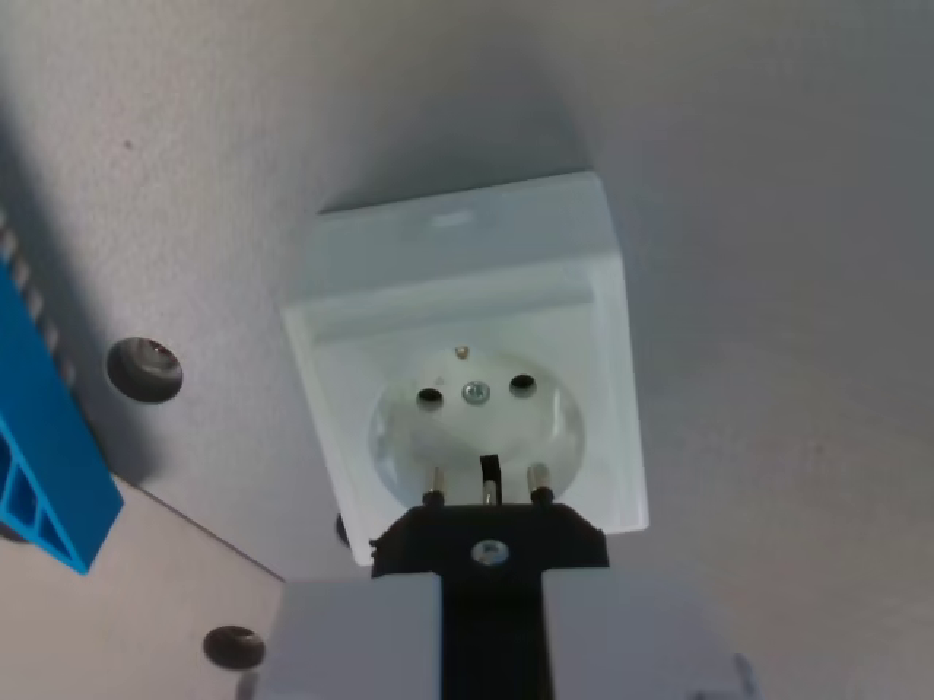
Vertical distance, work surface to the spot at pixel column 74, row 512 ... 2.7 cm
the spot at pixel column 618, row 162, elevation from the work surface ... 0.0 cm
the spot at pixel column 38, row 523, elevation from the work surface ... 3.2 cm
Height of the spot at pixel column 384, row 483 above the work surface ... 4.8 cm
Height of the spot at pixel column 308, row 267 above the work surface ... 2.8 cm
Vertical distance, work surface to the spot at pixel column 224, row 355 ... 0.0 cm
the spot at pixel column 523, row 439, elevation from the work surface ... 3.3 cm
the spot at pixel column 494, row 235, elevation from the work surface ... 2.6 cm
